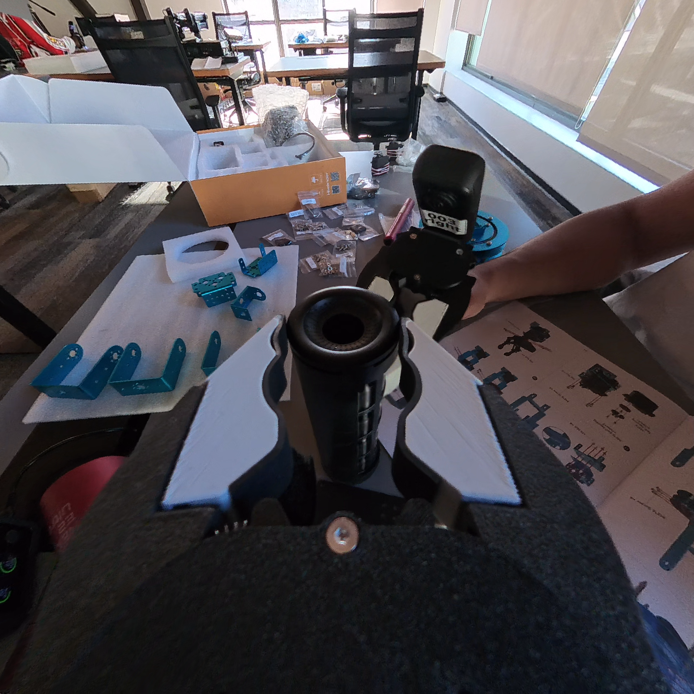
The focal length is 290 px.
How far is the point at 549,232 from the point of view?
390 mm

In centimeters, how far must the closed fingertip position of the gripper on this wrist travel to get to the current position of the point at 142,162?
54.2

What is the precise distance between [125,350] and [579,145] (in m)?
2.896

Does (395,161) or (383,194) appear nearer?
(383,194)

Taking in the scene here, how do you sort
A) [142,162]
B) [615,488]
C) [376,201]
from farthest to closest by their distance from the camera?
[376,201] > [142,162] > [615,488]

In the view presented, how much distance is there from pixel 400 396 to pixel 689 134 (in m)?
2.212

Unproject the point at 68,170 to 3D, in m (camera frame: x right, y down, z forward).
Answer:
(-0.434, -0.275, 0.454)

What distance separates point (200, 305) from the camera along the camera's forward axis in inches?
16.40

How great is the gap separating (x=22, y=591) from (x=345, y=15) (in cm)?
577.3

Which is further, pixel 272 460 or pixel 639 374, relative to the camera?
pixel 639 374

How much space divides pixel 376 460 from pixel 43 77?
321.5 cm

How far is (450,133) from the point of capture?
11.290ft

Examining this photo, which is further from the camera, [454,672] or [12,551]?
[12,551]

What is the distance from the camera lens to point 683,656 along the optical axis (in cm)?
17.7

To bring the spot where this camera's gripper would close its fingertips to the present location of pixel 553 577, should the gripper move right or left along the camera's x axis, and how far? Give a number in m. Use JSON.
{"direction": "right", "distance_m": 0.035}

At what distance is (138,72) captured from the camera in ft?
5.635

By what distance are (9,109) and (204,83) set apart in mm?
2865

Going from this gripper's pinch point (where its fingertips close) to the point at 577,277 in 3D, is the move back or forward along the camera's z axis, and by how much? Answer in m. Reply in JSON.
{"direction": "forward", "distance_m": 0.236}

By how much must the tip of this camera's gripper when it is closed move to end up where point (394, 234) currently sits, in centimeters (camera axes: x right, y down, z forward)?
(8.2, -17.9, 34.6)

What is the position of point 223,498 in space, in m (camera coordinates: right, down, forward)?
(-0.026, 0.032, 0.061)

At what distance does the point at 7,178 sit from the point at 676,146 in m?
2.512

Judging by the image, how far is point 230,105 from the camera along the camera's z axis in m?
4.090

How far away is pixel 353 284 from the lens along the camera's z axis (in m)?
0.448

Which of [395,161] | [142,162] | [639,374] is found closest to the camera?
[639,374]

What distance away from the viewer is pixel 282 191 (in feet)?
1.852

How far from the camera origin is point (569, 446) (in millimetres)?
276

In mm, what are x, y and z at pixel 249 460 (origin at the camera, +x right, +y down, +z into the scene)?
(-23, 27, 68)
